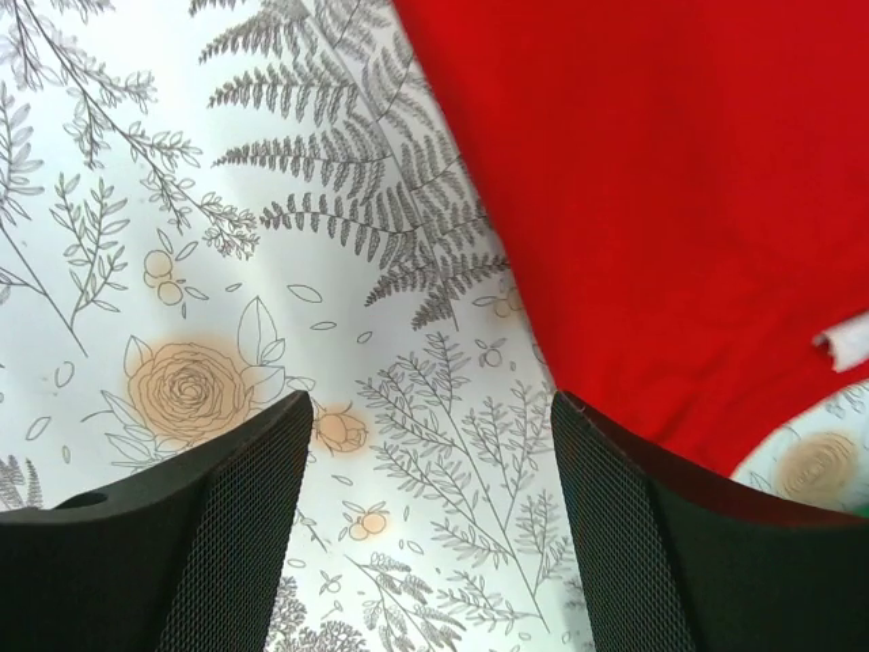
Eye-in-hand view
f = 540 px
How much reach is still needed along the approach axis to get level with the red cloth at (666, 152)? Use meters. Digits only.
0.080
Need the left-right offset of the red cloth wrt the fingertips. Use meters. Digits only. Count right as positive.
0.079
